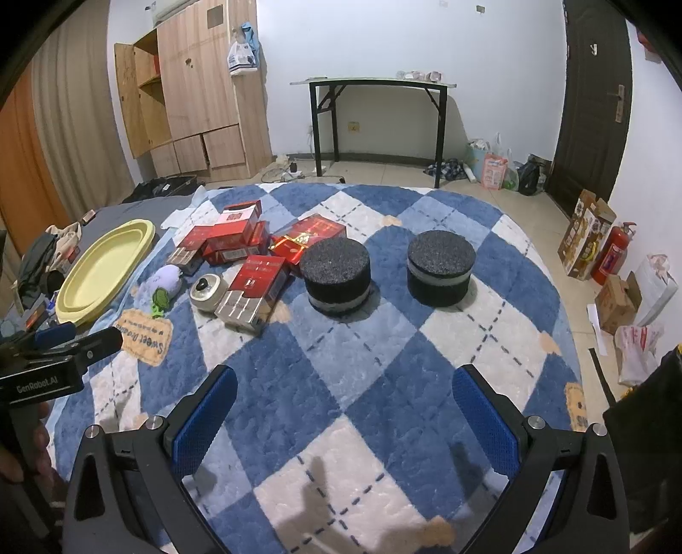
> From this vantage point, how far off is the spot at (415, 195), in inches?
Approx. 18.0 inches.
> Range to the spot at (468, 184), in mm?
Approx. 1584 millimeters.
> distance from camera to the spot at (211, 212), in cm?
Approx. 49.2 centimeters.
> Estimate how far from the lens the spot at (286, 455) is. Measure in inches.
Approx. 7.7 inches.
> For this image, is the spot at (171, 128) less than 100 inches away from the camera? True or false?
True.
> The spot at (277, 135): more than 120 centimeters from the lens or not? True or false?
True.
